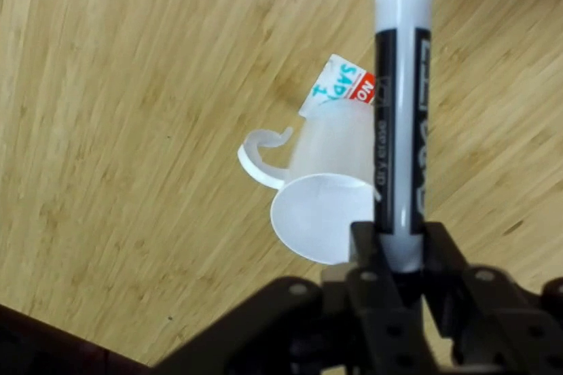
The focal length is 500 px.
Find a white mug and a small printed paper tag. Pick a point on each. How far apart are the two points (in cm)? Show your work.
White mug: pixel (324, 198), depth ≈ 31.1 cm
Small printed paper tag: pixel (346, 83), depth ≈ 31.3 cm
Gap across the image ≈ 7.4 cm
Depth gap = 31.3 − 31.1 = 0.2 cm
Straight-line distance = √(gap across the image² + depth gap²) = √(7.4² + 0.2²) = 7.4 cm
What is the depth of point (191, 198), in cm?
40.6
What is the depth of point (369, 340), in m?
0.094
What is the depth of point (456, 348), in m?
0.137
